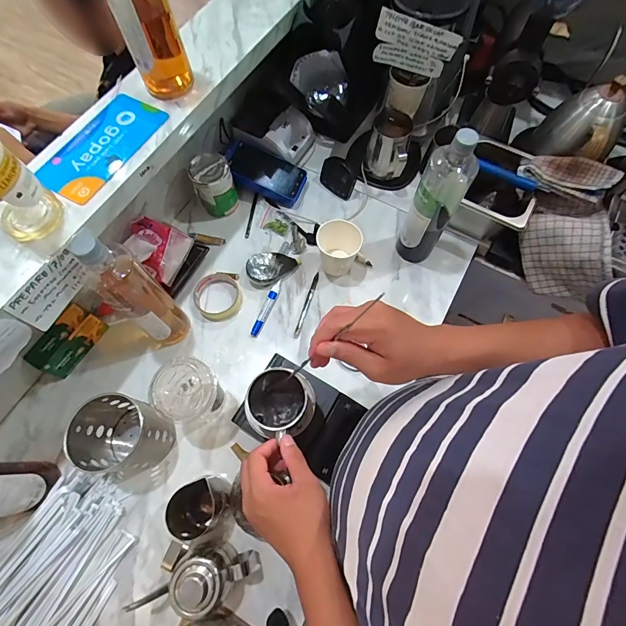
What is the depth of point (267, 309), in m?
0.659
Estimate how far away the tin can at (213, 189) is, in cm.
71.0
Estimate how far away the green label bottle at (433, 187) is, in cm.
58.9
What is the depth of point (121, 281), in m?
0.499
